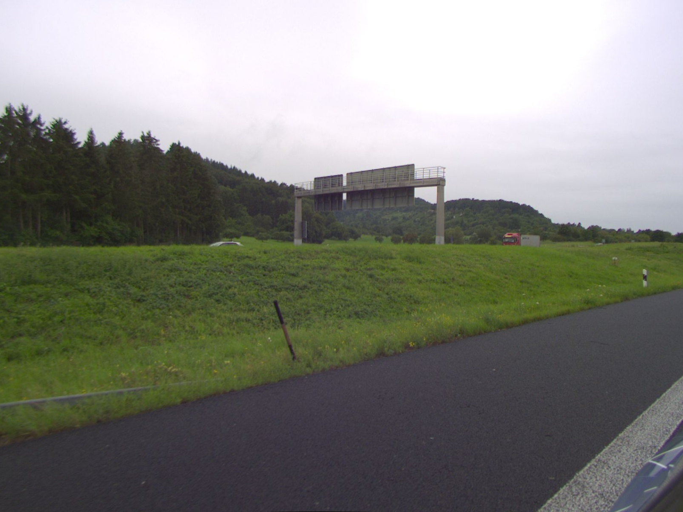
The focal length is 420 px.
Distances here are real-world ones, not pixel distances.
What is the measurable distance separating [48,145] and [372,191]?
134ft

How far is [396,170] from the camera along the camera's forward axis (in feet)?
143

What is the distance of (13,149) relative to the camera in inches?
1857

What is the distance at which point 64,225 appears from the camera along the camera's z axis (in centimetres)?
5305

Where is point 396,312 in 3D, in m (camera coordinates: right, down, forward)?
(1.47, 1.44, 11.37)

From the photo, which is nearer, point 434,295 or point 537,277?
point 434,295

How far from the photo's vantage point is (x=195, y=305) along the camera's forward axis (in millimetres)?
8937

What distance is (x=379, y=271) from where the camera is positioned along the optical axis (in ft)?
49.6

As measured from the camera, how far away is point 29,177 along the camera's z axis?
47385 mm

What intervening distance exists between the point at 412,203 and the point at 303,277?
31.8 meters

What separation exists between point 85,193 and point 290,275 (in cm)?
5531

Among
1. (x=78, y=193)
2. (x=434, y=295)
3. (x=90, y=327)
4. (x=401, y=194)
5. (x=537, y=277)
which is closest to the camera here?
(x=90, y=327)

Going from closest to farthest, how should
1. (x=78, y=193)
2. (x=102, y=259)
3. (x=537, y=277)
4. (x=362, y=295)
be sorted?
(x=102, y=259), (x=362, y=295), (x=537, y=277), (x=78, y=193)

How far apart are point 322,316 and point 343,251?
8.11m

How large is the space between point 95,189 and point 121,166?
24.9 ft

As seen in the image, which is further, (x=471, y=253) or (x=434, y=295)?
(x=471, y=253)

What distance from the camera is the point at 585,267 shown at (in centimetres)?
2644

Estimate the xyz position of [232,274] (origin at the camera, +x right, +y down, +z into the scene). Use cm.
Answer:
(-293, 49, 1123)

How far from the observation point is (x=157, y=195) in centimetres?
7388

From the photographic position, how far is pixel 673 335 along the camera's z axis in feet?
26.8

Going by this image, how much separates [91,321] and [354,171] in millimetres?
41869

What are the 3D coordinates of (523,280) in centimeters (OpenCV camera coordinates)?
(817, 106, 1945)
